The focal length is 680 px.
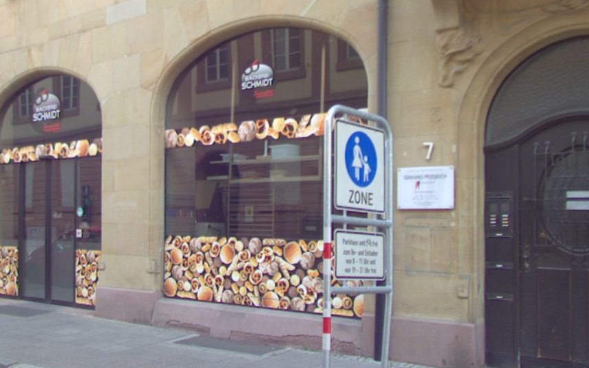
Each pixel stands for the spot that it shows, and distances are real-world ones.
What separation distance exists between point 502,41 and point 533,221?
1.63m

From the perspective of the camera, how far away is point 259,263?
27.0ft

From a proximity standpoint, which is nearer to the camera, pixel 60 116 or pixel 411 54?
pixel 411 54

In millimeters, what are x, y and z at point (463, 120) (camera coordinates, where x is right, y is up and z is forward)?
(1547, 574, 6864)

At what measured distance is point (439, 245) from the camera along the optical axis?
691 cm

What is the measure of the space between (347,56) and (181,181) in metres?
2.96

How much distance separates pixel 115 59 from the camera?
9397 millimetres

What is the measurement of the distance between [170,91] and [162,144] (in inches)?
28.4

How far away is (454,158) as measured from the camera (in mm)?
6858

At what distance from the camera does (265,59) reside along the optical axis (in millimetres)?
10044

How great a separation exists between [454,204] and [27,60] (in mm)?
7074

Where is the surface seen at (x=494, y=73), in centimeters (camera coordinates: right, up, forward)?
(179, 98, 679)

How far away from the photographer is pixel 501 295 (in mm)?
6865

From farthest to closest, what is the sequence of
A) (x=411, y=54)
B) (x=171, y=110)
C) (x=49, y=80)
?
1. (x=49, y=80)
2. (x=171, y=110)
3. (x=411, y=54)

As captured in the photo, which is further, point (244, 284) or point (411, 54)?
point (244, 284)

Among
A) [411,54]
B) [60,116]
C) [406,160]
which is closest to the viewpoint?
[411,54]

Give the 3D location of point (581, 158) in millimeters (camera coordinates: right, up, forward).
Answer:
(2482, 208, 6618)

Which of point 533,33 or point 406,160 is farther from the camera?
point 406,160

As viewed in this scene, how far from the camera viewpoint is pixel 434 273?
22.6 feet

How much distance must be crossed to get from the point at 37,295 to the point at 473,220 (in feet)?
23.3

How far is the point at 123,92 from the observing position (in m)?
9.26

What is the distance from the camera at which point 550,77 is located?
997 cm

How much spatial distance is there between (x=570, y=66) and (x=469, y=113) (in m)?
4.18
